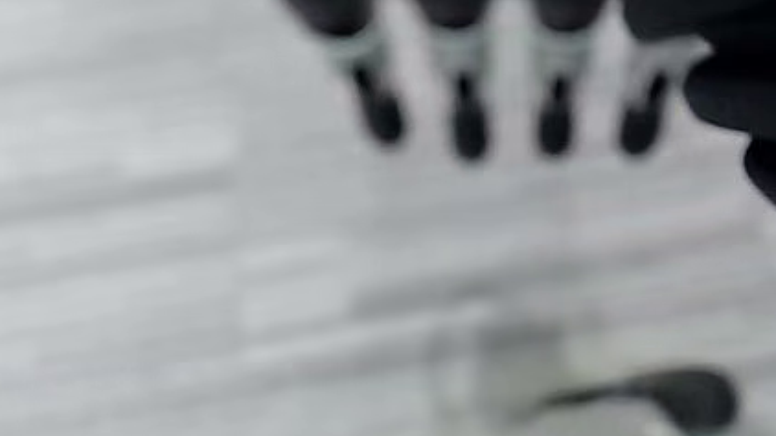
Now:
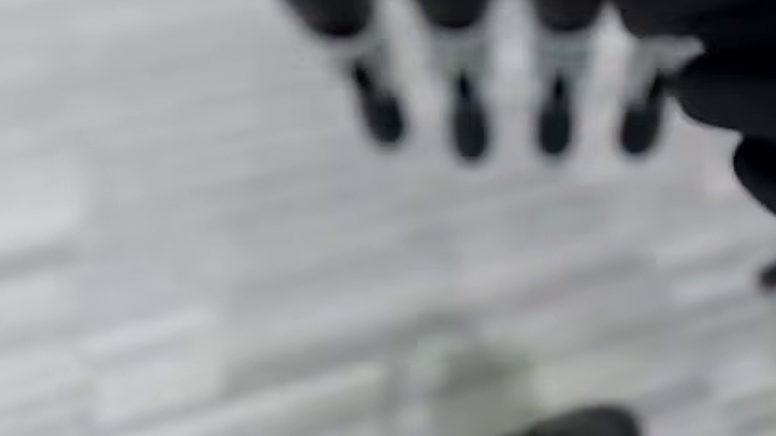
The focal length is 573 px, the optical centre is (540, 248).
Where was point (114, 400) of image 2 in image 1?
[261, 310]
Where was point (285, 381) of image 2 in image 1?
[408, 310]
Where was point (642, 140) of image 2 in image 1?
on the gripper
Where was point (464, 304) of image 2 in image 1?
[573, 255]
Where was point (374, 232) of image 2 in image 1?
[493, 180]
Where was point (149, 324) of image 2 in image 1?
[293, 246]
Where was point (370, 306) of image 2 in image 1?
[486, 249]
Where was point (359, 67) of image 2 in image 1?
on the gripper
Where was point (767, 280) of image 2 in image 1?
out of view
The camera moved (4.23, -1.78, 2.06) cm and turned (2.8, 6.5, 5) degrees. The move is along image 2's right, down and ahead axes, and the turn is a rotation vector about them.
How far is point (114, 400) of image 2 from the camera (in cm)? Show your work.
In image 1: (261, 310)
Lens distortion: small
With the camera's turn undone = (261, 310) rotated by (-2.8, -6.5, -5) degrees = (181, 372)
Shift in x = 181 - 114 = 67 px
Pixels from centre = 181 - 540 = -359 px
Depth = (focal length * move right - pixels from centre * move ahead) / shift = (573 * 4.23 - (-359) * 2.06) / 67 = (2423.79 - (-739.54)) / 67 = 3163.33 / 67 = 47.2 cm
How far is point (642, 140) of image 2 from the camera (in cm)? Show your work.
In image 1: it moves with the camera, so can't triangulate
Depth by eye ≈ 19.2 cm
